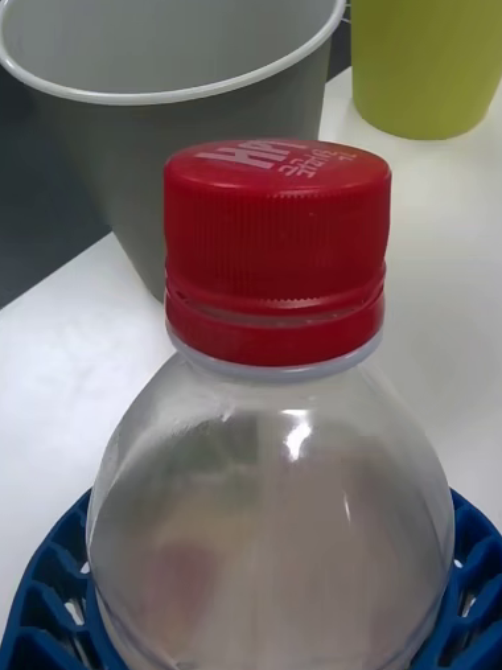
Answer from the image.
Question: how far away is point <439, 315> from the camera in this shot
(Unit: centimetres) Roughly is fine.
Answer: 44 cm

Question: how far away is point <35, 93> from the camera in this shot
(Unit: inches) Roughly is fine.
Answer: 10 in

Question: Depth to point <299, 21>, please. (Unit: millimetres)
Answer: 357 mm

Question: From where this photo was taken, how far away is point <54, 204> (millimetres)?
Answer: 1654 mm

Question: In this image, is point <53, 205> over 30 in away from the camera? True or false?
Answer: true

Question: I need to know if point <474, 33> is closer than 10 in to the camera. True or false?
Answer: false

